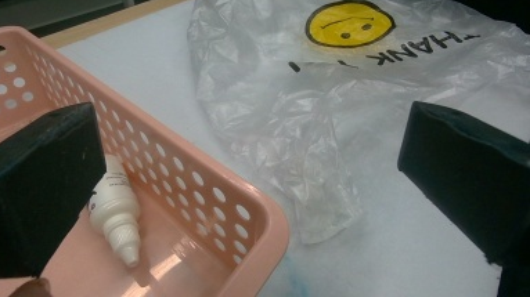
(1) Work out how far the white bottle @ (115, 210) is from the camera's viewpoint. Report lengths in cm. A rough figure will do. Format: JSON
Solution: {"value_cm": 19}
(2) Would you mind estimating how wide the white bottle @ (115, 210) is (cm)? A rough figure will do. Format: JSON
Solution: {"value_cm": 3}
